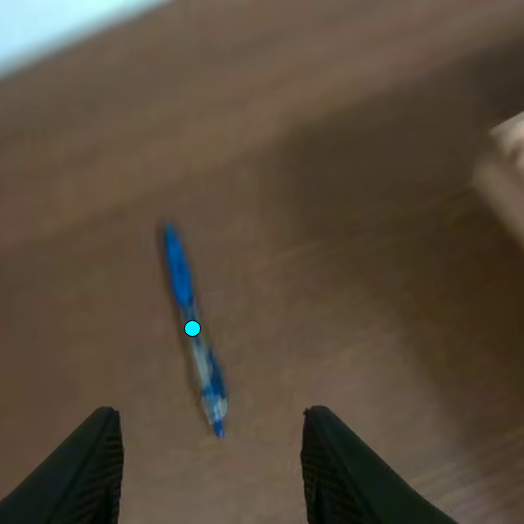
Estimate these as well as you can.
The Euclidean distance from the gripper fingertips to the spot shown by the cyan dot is 207 mm.
